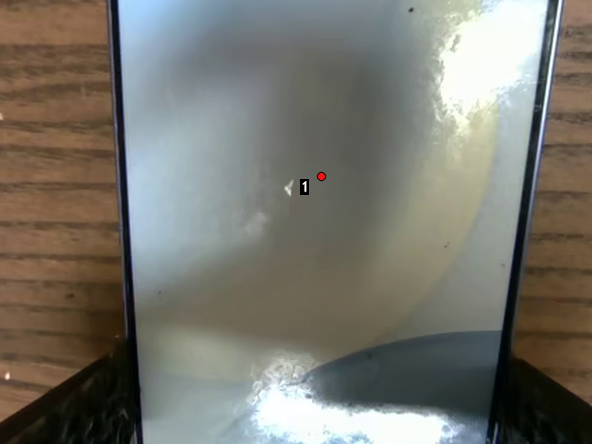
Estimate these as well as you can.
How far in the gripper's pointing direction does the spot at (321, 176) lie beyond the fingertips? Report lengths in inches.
0.4 in
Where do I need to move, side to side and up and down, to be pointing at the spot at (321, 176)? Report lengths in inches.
right by 0.0 in / up by 1.6 in
